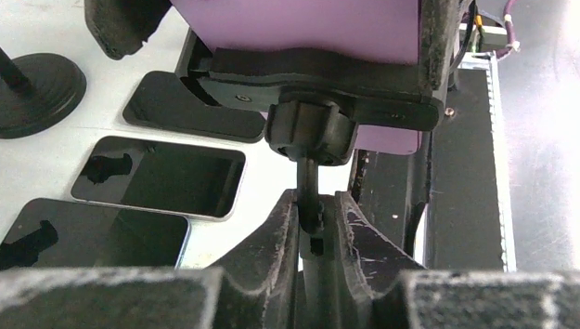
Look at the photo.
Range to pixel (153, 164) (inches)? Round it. 15 in
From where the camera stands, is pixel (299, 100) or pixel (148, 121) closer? pixel (299, 100)
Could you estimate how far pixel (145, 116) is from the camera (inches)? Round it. 16 in
